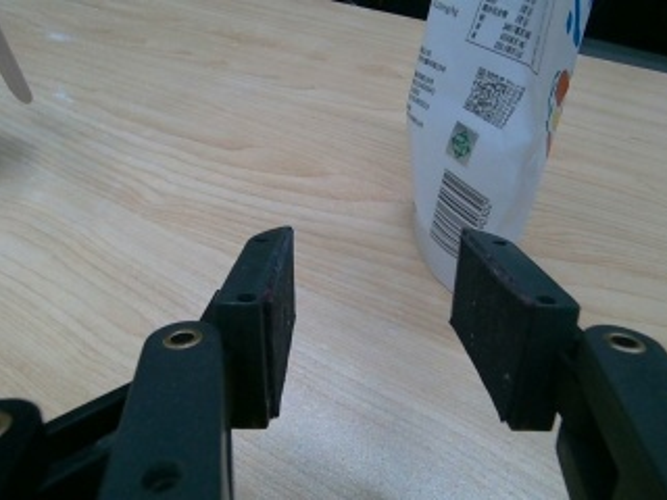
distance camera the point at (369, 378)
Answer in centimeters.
about 15.5 centimeters
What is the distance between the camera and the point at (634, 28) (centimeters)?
about 131.4 centimeters
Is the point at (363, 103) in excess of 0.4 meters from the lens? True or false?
false
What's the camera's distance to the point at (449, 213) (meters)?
about 0.175 meters
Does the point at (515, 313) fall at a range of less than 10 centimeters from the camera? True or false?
true
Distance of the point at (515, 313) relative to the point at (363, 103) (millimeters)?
about 271 millimeters
